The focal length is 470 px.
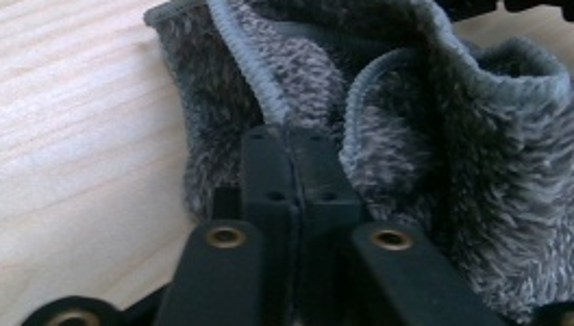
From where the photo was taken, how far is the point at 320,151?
99 millimetres

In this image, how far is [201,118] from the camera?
148 millimetres

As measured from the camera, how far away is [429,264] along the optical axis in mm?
70

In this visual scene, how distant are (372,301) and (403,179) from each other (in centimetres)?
6.5

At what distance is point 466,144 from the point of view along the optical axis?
11.1 centimetres

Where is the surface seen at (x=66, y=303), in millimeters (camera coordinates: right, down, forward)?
(-30, 19, 62)

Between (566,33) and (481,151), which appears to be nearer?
(481,151)

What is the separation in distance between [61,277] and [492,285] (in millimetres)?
111

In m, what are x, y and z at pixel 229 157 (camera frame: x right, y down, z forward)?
(-0.017, -0.002, 0.136)

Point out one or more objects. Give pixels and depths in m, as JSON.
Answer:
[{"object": "towel", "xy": [457, 166], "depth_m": 0.119}]

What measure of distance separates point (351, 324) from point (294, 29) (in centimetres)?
10.7

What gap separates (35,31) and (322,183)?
0.384ft

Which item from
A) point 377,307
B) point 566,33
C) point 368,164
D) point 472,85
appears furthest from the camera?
point 566,33

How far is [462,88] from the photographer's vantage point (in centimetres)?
10.4

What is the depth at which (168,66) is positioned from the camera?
15.9 centimetres

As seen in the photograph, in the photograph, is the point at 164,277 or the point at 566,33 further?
the point at 566,33

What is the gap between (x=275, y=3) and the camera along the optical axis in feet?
0.520

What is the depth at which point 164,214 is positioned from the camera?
14.0cm
